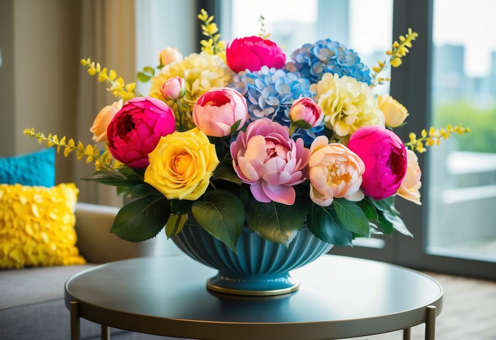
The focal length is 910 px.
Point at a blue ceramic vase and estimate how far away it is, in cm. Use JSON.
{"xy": [250, 260], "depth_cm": 139.2}
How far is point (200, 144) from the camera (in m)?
1.264
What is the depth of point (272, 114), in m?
1.337
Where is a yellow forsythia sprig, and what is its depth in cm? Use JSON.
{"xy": [79, 149], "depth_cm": 142.3}
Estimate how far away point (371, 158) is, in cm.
129.1
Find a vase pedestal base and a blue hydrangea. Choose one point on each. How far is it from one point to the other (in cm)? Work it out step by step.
Vase pedestal base: pixel (253, 284), depth ≈ 143.2 cm
Blue hydrangea: pixel (328, 61), depth ≈ 141.3 cm
Gap in the image plane ≈ 36.7 cm
Depth gap = 143.2 - 141.3 = 1.9 cm
Straight-line distance = √(gap in the image plane² + depth gap²) = √(36.7² + 1.9²) = 36.7 cm
